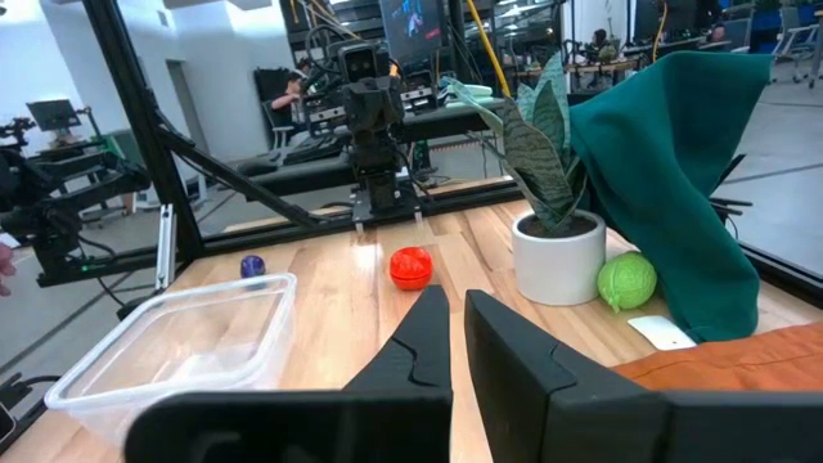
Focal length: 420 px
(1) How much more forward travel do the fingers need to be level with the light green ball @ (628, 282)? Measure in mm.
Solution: about 259 mm
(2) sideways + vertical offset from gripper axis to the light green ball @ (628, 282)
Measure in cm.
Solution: right 19.8 cm; down 12.5 cm
